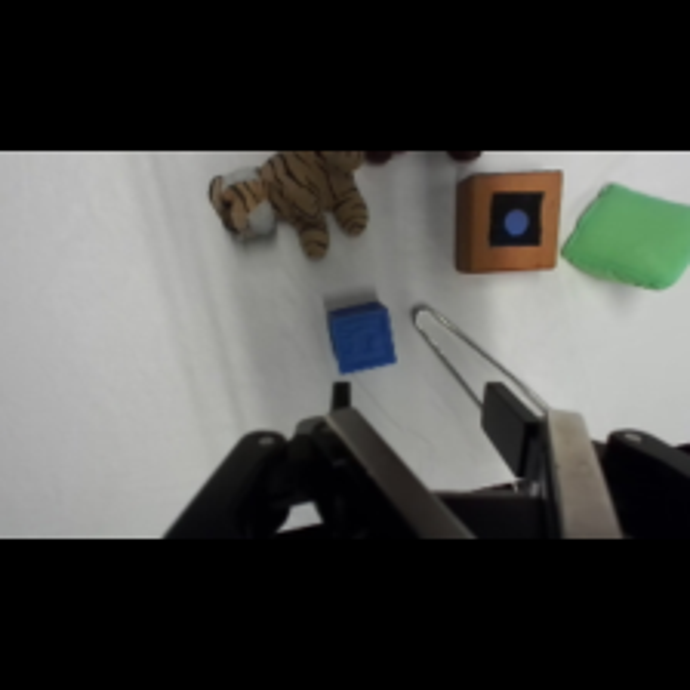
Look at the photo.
For pixel x=602, y=232 and pixel x=592, y=423, which is farther from the camera? Answer in a sentence. As for pixel x=602, y=232 and pixel x=592, y=423, the farther away is pixel x=592, y=423.
Verify: pixel x=251, y=207 has smaller depth from the camera than pixel x=617, y=315. yes
Depth estimate for pixel x=617, y=358, please. Round it. Answer in a sentence. The z-distance from the camera to pixel x=617, y=358 is 43 centimeters.
Tell me how far into the scene pixel x=186, y=170 sits, measured from the camera. Round it. Answer in a sentence. The camera sees pixel x=186, y=170 at a depth of 36 centimeters.
Compute the depth of pixel x=284, y=300 in camera coordinates. Round it. Answer in a sentence. Pixel x=284, y=300 appears at a camera distance of 39 centimeters.
